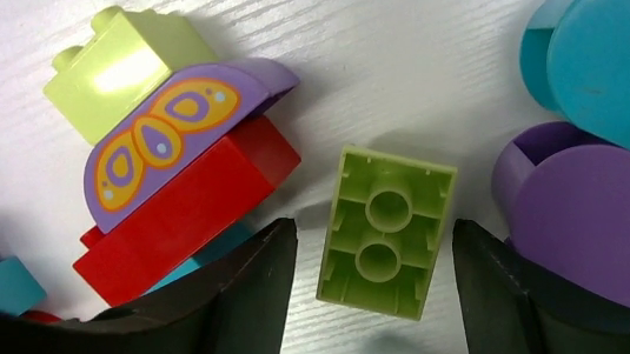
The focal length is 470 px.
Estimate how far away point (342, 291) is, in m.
0.136
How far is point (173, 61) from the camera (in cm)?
11.7
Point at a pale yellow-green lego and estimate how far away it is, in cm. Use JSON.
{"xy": [103, 79], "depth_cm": 11.6}
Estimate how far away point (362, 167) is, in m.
0.127
